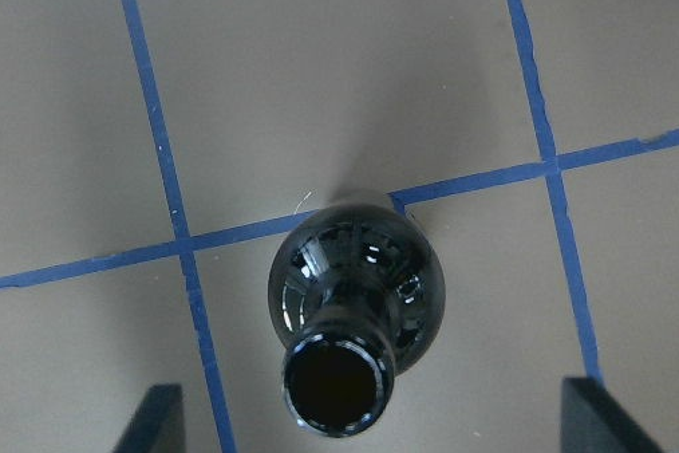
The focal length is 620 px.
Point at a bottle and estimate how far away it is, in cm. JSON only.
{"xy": [379, 287], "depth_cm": 22.2}
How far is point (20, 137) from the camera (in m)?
0.421
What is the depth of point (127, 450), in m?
0.115
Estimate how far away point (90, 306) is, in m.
0.420
